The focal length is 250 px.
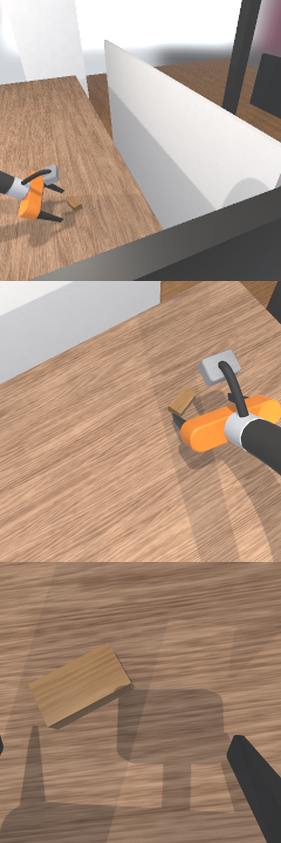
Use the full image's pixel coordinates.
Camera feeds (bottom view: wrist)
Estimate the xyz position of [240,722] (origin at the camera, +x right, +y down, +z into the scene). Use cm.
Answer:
(5.9, 1.2, 15.8)

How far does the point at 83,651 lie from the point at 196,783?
10.7 cm

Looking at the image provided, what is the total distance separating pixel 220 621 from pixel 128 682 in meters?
0.078

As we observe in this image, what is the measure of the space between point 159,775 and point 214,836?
4.3 cm

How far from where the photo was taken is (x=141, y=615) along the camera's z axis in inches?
6.59

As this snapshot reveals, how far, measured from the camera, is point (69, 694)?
13.5 centimetres

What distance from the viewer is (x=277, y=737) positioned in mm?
158

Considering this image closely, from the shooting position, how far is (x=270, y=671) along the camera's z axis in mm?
165

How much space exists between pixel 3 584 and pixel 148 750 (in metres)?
0.154

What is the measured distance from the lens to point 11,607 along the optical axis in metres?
0.164

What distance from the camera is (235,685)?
0.162 m

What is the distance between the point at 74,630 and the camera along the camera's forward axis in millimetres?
163

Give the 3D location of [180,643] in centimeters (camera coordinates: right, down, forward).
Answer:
(2.5, -3.8, 16.5)

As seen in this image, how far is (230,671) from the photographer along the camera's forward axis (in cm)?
16.3
